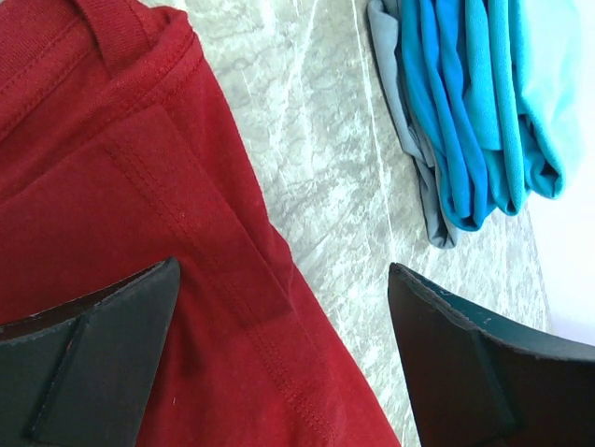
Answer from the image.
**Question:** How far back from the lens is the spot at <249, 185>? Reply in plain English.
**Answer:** The distance from the camera to the spot at <249, 185> is 16.3 cm.

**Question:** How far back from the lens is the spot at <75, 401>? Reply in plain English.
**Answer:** The distance from the camera to the spot at <75, 401> is 8.1 cm.

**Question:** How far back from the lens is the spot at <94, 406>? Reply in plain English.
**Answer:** The distance from the camera to the spot at <94, 406> is 8.9 cm.

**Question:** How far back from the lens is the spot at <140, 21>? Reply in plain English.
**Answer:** The distance from the camera to the spot at <140, 21> is 13.6 cm.

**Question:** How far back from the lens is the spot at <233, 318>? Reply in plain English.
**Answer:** The distance from the camera to the spot at <233, 318> is 15.9 cm.

